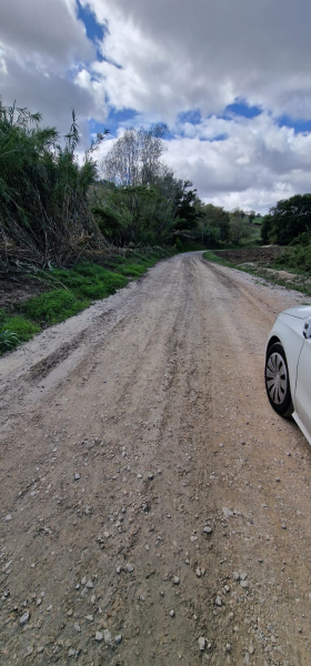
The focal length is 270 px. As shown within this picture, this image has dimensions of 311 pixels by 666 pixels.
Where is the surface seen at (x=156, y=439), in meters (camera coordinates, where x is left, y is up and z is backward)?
(-0.01, -0.99, -2.50)

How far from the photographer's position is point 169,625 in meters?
1.35

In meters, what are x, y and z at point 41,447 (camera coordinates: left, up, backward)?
(1.01, -1.02, -2.38)

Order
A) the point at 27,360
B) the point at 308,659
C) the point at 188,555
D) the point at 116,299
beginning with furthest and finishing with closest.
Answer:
the point at 116,299 > the point at 27,360 > the point at 188,555 > the point at 308,659

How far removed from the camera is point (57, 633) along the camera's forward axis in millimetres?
1318

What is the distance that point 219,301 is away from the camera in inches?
291

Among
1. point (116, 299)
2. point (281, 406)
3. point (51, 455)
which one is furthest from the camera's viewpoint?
point (116, 299)

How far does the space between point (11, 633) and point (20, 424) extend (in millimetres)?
1583

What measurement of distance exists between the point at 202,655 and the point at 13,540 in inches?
47.6

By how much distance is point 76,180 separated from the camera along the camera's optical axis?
29.9 feet

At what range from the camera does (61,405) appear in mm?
2928

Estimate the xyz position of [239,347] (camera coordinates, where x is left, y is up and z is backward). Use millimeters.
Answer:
(-1379, -246, -4414)

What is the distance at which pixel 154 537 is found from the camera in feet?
5.65

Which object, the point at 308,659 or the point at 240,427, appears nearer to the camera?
the point at 308,659

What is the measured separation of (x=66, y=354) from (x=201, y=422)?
2303 mm

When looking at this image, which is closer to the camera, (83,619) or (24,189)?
(83,619)

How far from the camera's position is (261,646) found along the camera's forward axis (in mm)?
1296

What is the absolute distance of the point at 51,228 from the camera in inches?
319

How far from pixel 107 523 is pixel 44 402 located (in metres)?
1.57

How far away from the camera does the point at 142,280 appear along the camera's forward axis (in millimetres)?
10117

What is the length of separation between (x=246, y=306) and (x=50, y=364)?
509 cm

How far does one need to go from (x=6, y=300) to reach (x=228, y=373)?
457 centimetres

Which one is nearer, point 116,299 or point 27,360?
point 27,360
